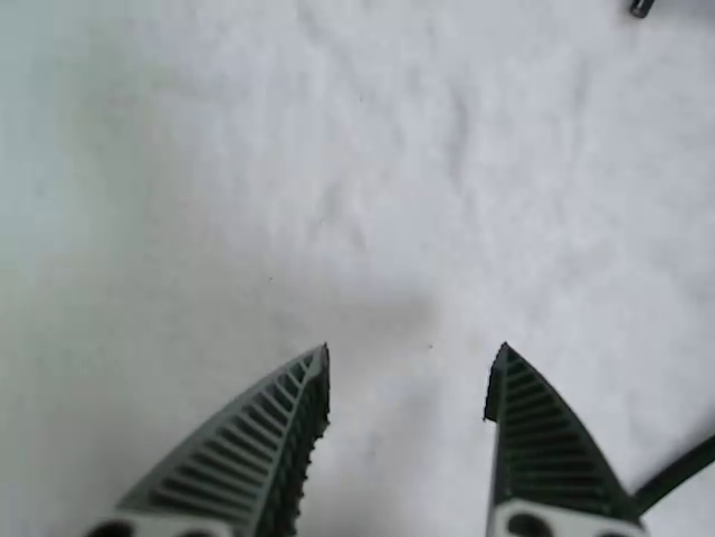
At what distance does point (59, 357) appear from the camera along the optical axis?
17.6cm

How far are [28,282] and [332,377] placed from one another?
11.3 centimetres

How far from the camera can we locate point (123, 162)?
0.167m

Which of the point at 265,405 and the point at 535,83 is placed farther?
the point at 535,83

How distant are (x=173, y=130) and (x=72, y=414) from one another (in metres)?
0.104

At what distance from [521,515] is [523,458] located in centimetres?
1.5

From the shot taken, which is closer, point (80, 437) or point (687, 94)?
point (687, 94)

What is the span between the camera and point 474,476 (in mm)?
150

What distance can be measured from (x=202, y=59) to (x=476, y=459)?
0.486ft

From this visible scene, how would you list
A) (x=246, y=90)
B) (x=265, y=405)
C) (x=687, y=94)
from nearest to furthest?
(x=265, y=405) < (x=687, y=94) < (x=246, y=90)

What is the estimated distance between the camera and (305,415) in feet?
0.340

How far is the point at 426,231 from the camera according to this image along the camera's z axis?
0.487 ft

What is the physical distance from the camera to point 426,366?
0.151m

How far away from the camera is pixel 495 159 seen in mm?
144

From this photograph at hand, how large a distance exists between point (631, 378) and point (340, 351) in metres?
0.083

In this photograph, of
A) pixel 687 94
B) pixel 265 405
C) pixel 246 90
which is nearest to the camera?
pixel 265 405

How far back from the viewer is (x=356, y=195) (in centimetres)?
15.2

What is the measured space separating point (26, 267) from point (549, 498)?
0.179 meters

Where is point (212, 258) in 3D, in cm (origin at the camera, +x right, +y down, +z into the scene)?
(-4.7, -0.3, 16.3)

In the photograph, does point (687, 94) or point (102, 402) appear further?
point (102, 402)

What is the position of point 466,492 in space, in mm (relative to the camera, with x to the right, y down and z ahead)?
(32, 66, 150)

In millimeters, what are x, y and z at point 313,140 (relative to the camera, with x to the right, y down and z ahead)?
(-13, -39, 154)

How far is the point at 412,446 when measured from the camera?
0.153 m
